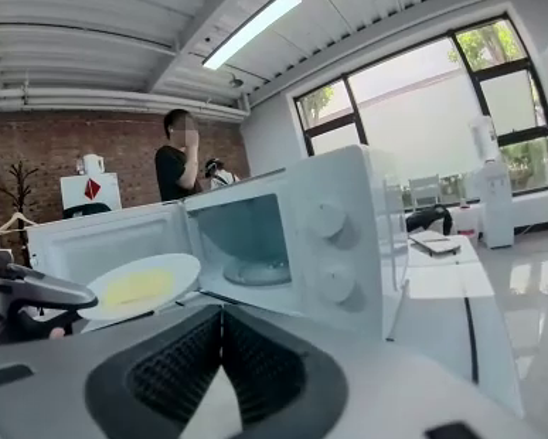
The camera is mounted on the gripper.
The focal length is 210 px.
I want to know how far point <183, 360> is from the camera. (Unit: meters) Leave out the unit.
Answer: 0.072
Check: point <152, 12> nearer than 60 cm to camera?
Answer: No.
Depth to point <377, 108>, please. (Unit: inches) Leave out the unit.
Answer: 98.1
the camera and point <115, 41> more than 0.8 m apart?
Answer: Yes.
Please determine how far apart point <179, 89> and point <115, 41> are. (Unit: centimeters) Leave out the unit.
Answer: 125.1
